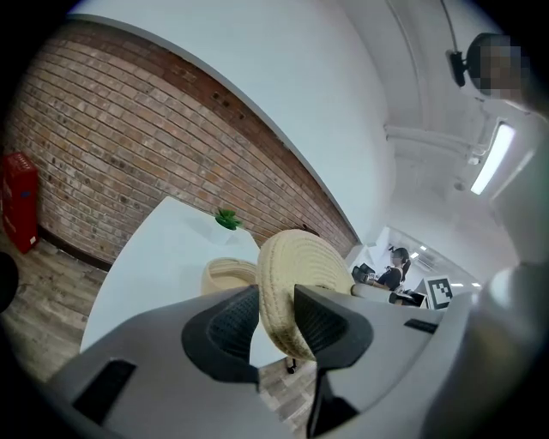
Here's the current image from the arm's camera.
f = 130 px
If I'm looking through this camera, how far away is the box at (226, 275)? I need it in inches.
14.9 in.
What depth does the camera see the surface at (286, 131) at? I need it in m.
0.703 m.
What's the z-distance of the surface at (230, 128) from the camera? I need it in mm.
657 mm.
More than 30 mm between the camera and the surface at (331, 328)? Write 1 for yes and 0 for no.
1
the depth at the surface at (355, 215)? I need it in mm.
1652 mm.
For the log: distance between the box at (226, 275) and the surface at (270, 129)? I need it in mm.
902 mm.
